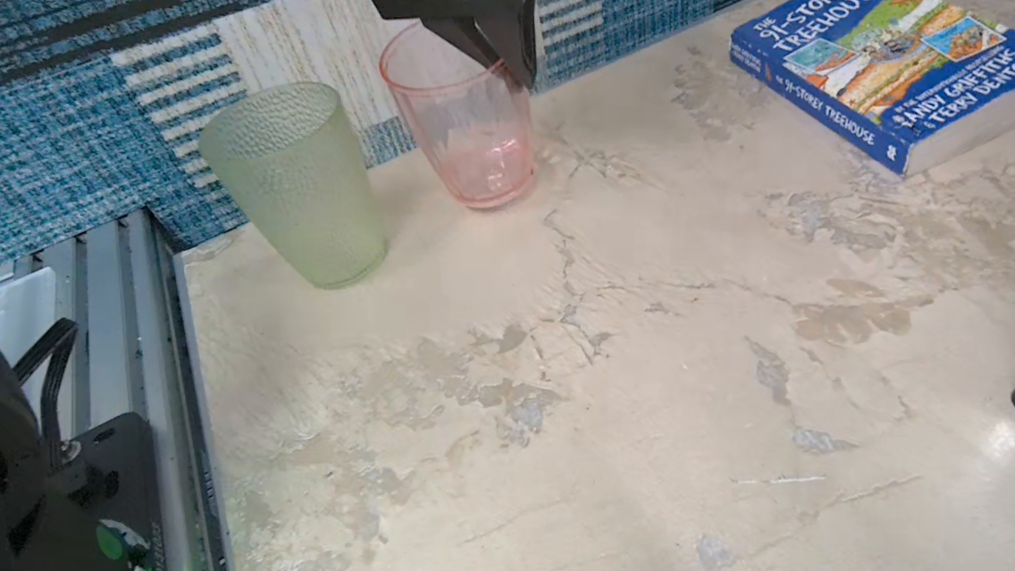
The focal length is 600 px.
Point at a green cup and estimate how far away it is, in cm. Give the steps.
Pixel: (296, 181)
Edges: (245, 215), (363, 159)
Apparent span = sqrt((363 - 245)^2 + (215 - 159)^2) = 131 px
Physical span ≈ 6.9 cm
Distance from the camera = focal length * physical span / apparent span = 600 * 6.9 / 131 = 31.6 cm
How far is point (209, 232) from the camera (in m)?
0.513
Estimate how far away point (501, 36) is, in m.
0.299
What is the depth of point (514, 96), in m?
0.352
